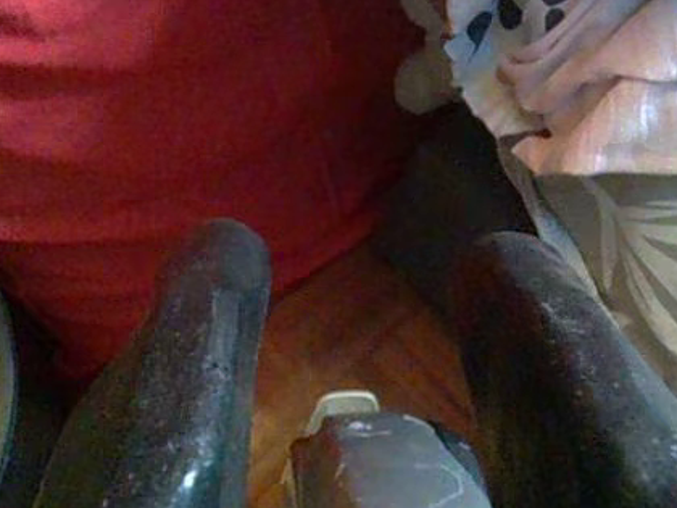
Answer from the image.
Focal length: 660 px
estimated depth of point (605,460): 2.4 inches
depth reading for point (323,431): 10.5 inches
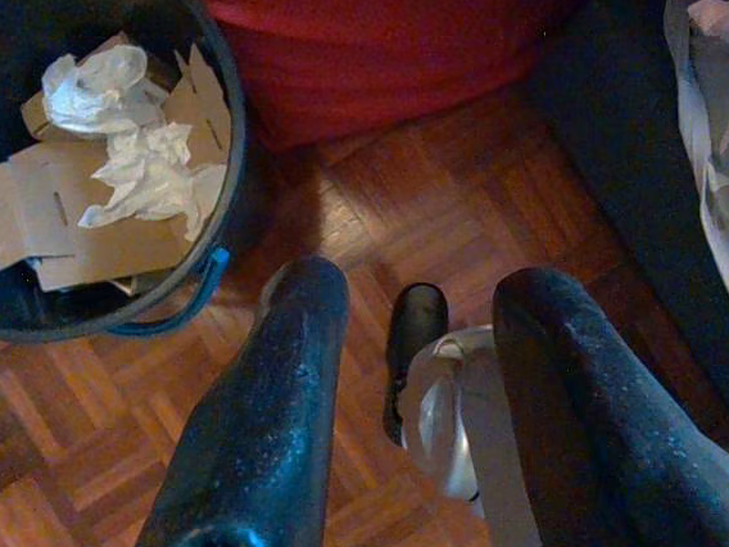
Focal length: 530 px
estimated depth of point (218,34): 13.8 inches
depth reading for point (140,441): 26.0 inches
